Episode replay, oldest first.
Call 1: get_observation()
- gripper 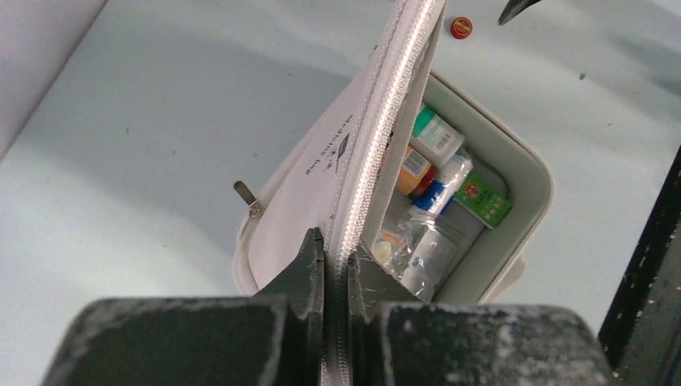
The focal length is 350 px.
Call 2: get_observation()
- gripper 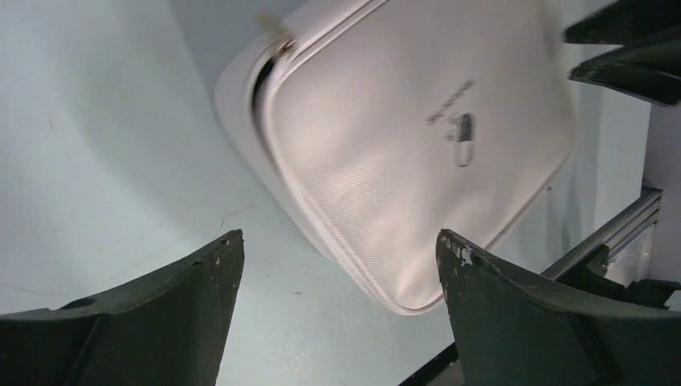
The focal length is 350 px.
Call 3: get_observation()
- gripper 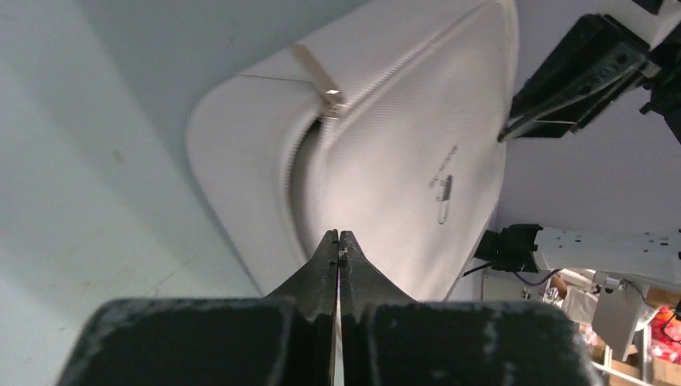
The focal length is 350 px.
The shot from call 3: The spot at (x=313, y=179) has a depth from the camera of 0.150 meters.
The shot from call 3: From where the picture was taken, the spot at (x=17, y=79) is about 0.136 meters away.
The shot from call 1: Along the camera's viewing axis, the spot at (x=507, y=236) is 0.347 meters out.
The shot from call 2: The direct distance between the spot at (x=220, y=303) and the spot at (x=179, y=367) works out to 0.030 meters.
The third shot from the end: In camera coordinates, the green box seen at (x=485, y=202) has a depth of 0.382 meters.
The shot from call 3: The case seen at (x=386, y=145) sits 0.194 meters from the camera.
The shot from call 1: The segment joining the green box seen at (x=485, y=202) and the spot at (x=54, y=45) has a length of 0.513 meters.
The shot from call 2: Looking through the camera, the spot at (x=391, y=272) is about 0.260 meters away.
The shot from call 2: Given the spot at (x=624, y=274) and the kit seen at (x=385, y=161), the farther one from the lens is the spot at (x=624, y=274).
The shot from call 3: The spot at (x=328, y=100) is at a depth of 0.144 meters.
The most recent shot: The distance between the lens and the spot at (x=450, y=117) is 0.246 meters.
